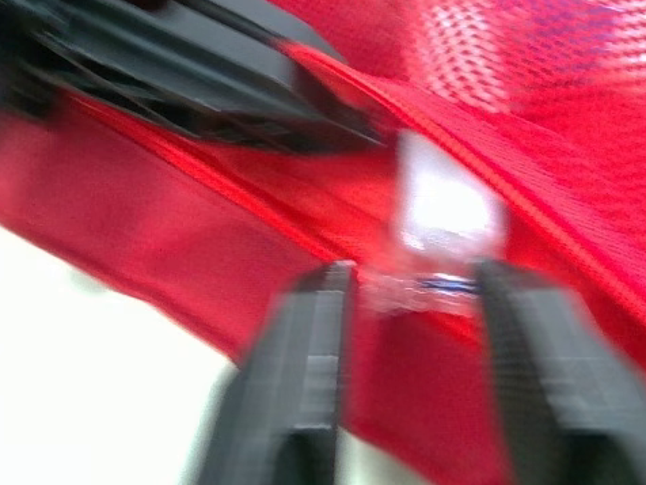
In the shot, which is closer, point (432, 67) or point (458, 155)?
point (458, 155)

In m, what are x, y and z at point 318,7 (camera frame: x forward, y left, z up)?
(0.150, 0.001, 0.066)

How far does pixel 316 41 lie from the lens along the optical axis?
11.8 centimetres

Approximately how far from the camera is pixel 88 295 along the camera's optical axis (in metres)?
0.123

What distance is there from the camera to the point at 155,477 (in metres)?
0.107

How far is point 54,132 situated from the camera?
13.6cm

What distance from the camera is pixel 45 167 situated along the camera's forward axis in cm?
13.4

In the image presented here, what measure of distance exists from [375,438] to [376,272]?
3.5cm

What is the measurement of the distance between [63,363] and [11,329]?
0.56 inches

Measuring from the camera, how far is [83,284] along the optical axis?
124mm

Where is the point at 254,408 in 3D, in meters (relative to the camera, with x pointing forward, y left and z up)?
(0.062, 0.008, -0.019)

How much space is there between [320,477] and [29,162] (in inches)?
4.42

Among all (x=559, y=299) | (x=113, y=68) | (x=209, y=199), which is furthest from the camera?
(x=209, y=199)

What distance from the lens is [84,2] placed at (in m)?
0.102

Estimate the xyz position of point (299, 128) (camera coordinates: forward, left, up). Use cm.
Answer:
(11.9, 0.5, 2.5)

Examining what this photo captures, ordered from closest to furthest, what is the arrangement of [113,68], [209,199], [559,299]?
1. [559,299]
2. [113,68]
3. [209,199]

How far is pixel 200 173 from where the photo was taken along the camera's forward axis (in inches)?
5.26

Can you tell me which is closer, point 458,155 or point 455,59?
point 458,155

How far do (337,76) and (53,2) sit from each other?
0.182 feet

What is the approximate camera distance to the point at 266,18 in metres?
0.113

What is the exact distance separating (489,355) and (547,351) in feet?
0.069

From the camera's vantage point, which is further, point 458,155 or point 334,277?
point 458,155

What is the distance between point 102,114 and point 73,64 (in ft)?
0.093
